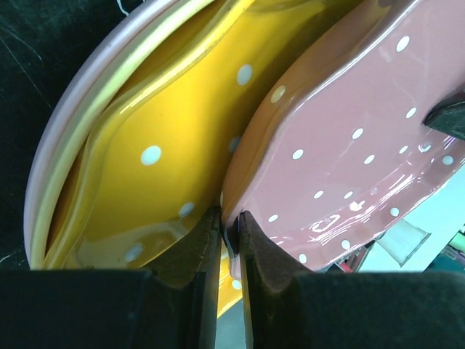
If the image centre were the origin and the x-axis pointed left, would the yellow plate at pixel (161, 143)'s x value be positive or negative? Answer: positive
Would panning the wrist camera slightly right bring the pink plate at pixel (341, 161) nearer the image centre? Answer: yes
